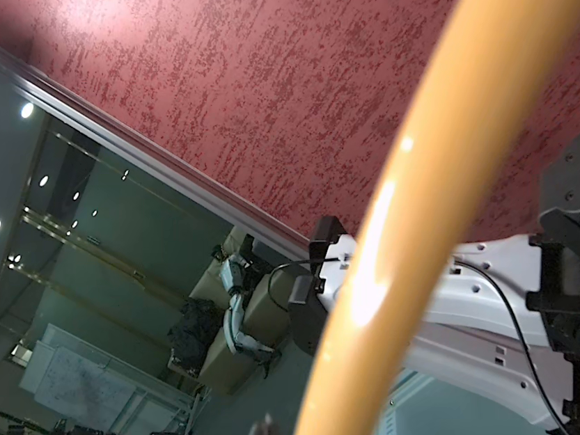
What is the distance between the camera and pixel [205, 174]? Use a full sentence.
Pixel [205, 174] sits 77.4 cm from the camera.

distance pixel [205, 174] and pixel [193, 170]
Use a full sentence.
The vector from pixel [205, 174] to pixel [193, 170] has a length of 1.9 cm.

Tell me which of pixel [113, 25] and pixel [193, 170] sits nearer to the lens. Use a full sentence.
Of pixel [113, 25] and pixel [193, 170], the camera is closer to pixel [113, 25].

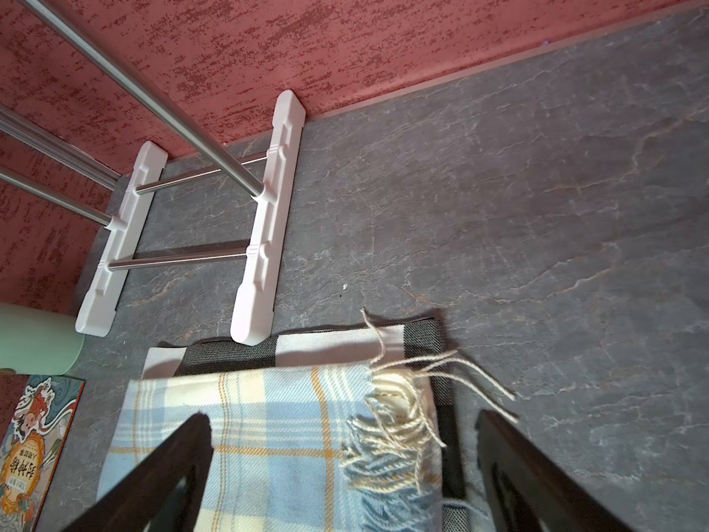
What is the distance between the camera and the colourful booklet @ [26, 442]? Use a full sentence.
The colourful booklet @ [26, 442] sits 51.2 cm from the camera.

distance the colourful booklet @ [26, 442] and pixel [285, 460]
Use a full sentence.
The vector from the colourful booklet @ [26, 442] to pixel [285, 460] has a length of 55.8 cm.

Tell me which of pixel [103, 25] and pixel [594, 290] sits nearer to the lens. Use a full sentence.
Of pixel [103, 25] and pixel [594, 290], the camera is closer to pixel [594, 290].

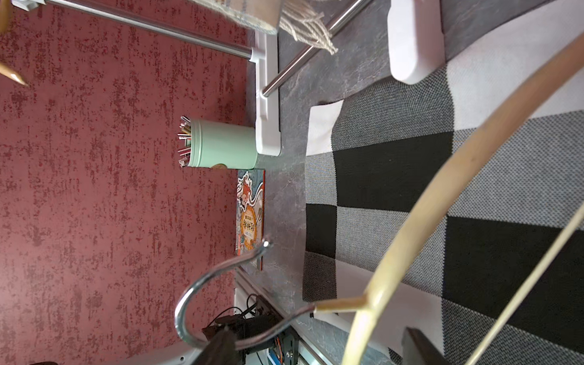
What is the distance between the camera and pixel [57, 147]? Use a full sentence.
Pixel [57, 147] sits 65.9 cm from the camera.

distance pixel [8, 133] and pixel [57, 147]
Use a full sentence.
The vector from pixel [8, 133] to pixel [57, 147] has a length of 7.8 cm.

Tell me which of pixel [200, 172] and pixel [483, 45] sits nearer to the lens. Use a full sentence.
Of pixel [200, 172] and pixel [483, 45], the camera is closer to pixel [483, 45].

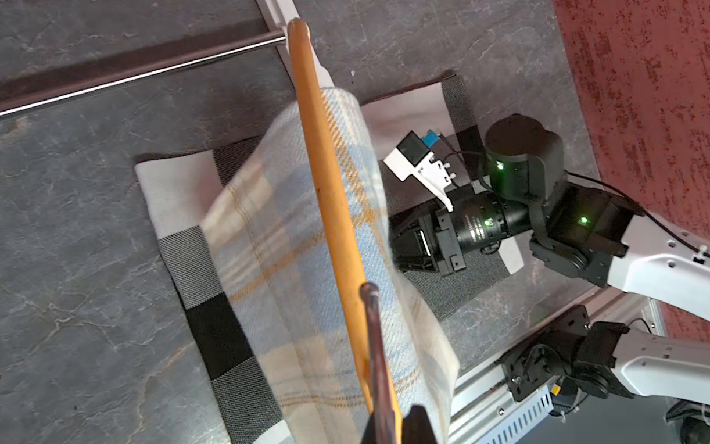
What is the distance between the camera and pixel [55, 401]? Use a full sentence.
Pixel [55, 401] sits 40.2 cm from the camera.

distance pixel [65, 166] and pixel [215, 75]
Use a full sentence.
The vector from pixel [65, 166] to pixel [215, 75] has a length of 17.0 cm.

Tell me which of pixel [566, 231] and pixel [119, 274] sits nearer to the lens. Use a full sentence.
Of pixel [566, 231] and pixel [119, 274], the camera is closer to pixel [566, 231].

